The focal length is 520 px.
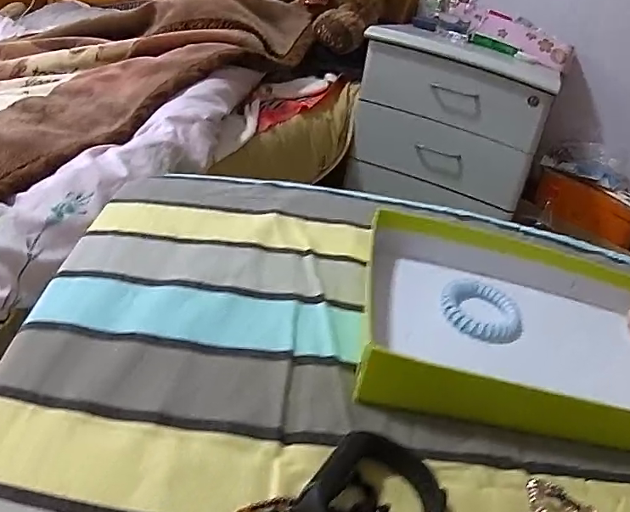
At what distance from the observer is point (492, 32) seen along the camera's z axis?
1188 mm

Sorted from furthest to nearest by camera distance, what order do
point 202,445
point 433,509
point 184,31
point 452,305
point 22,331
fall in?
point 184,31
point 452,305
point 22,331
point 202,445
point 433,509

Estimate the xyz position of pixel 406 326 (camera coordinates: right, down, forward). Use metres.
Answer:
(0.053, 0.040, 0.298)

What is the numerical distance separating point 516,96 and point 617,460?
0.880 m

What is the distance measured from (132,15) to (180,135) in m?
0.726

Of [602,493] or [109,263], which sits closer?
[602,493]

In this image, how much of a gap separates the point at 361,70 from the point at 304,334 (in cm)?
99.2

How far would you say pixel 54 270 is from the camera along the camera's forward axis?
0.481 metres

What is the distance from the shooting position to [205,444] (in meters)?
0.211

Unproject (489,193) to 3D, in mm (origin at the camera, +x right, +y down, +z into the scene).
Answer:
(367, -147, 1076)

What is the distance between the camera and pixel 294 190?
0.437m

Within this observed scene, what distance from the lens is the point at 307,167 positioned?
1059 mm

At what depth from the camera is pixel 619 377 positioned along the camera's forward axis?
29.2 centimetres

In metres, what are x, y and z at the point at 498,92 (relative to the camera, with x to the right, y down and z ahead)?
(0.356, -0.344, 0.974)

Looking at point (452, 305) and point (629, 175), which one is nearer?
point (452, 305)

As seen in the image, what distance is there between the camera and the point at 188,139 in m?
0.683

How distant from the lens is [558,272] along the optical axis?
14.04 inches

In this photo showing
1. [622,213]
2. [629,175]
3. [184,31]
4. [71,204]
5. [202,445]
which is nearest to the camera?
[202,445]

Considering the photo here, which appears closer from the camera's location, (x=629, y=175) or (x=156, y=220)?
(x=156, y=220)

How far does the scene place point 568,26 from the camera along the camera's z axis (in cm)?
122.9

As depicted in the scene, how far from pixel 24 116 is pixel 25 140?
0.582ft

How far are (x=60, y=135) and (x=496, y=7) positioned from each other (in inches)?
46.28

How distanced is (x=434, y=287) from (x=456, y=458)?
138 millimetres
